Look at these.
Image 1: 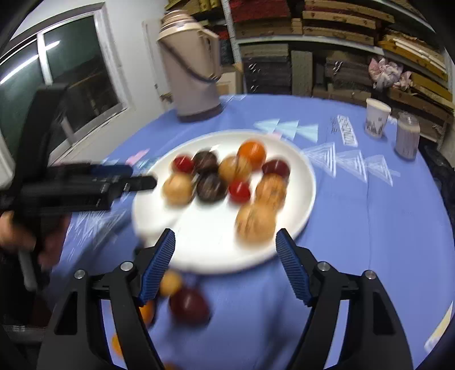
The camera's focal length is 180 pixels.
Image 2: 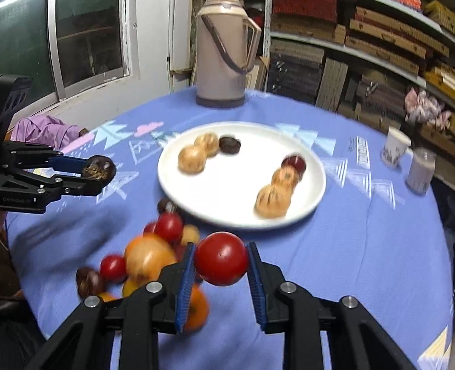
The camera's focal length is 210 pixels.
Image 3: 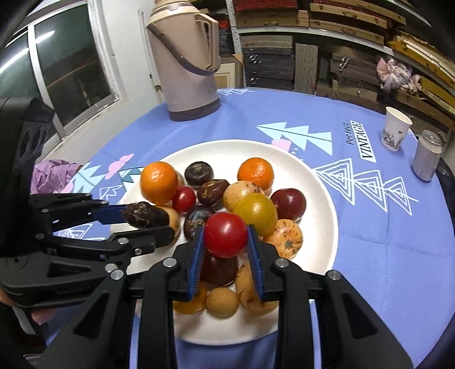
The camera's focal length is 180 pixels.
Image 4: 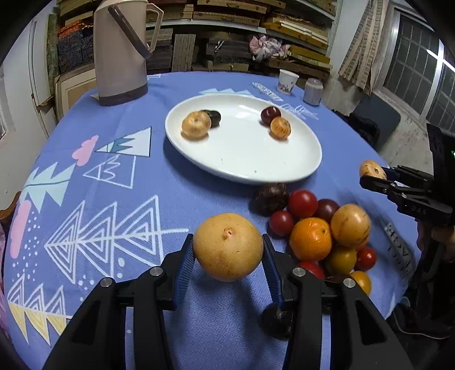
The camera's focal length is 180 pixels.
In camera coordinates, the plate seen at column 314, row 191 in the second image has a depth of 27.8 cm.
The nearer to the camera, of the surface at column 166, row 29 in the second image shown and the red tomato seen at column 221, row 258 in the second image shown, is the red tomato seen at column 221, row 258 in the second image shown.
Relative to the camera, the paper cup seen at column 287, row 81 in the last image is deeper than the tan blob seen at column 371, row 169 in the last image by 33.2 cm.
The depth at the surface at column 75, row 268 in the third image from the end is 18.4 cm.
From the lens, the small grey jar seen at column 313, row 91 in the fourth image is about 48.1 cm away.
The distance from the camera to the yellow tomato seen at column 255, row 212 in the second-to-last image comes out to 13.2 cm.
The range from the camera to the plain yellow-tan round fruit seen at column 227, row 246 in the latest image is 9.5 cm.
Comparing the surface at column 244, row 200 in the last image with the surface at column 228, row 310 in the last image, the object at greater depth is the surface at column 244, row 200 in the last image.
